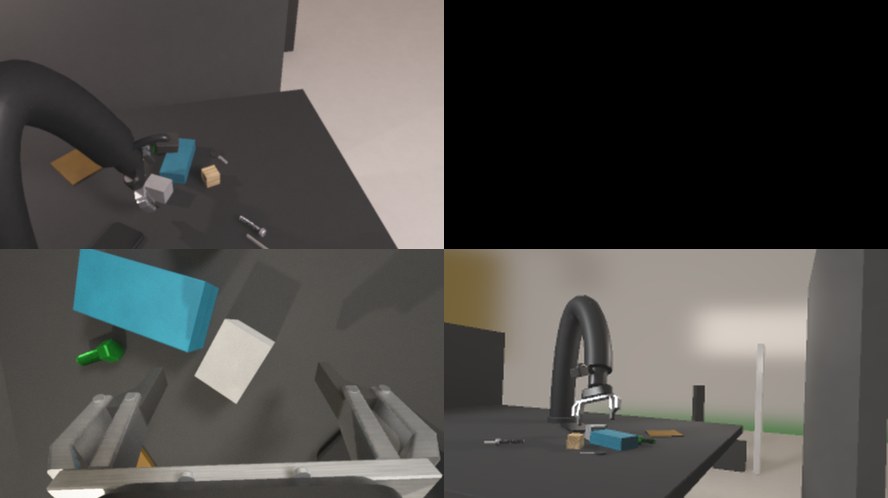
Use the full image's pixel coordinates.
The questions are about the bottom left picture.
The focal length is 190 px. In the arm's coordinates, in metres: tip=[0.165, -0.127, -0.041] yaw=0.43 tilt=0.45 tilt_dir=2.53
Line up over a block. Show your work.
Block: at (234, 358)
Spot straight below the gripper: (243, 371)
Error right in the picture: about -0.006 m
Error up in the picture: about 0.008 m
Picture right, in the arm's axes = (cos(yaw), sin(yaw)) = (cos(0.43), sin(0.43)) = (0.909, 0.417)
Picture up, in the arm's axes = (-sin(yaw), cos(yaw)) = (-0.417, 0.909)
Move = error right * picture right + error up * picture up = -0.006 * (0.909, 0.417) + 0.008 * (-0.417, 0.909) = (-0.009, 0.005) m
New position = tip + move = (0.165, -0.127) + (-0.009, 0.005) = (0.156, -0.122) m
Distance to move = sqrt((-0.009)^2 + 0.005^2) = 0.010 m
Already lined up (within 0.02 m)? 0.010 < 0.02, so yes
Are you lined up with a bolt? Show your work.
Bolt: at (104, 352)
Spot straight below the gripper: (243, 371)
Error right in the picture: about -0.131 m
Error up in the picture: about 0.009 m
Picture right, in the arm's axes = (cos(yaw), sin(yaw)) = (cos(0.43), sin(0.43)) = (0.909, 0.417)
Picture up, in the arm's axes = (-sin(yaw), cos(yaw)) = (-0.417, 0.909)
Move = error right * picture right + error up * picture up = -0.131 * (0.909, 0.417) + 0.009 * (-0.417, 0.909) = (-0.123, -0.046) m
New position = tip + move = (0.165, -0.127) + (-0.123, -0.046) = (0.042, -0.173) m
Distance to move = sqrt((-0.123)^2 + (-0.046)^2) = 0.131 m
Lined up (within 0.02 m)? 0.131 >= 0.02, so no
